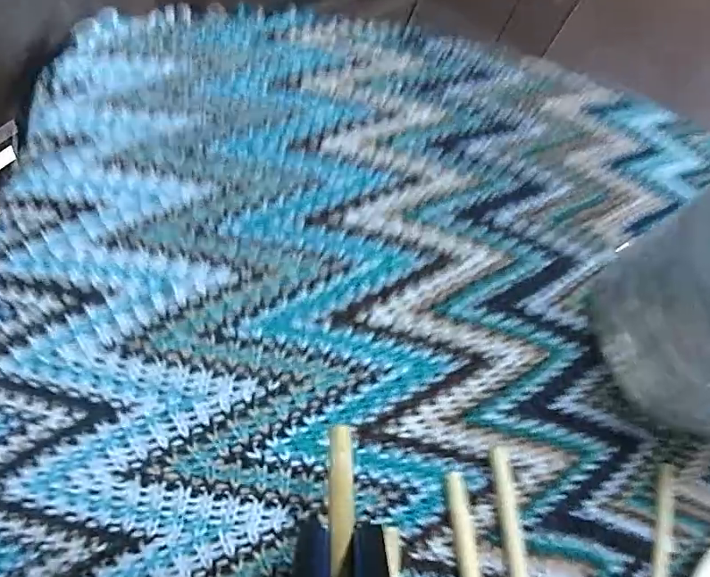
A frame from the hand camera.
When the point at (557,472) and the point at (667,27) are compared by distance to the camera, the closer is the point at (557,472).
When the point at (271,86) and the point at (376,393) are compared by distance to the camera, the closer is the point at (376,393).
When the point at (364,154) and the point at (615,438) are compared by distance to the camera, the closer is the point at (615,438).
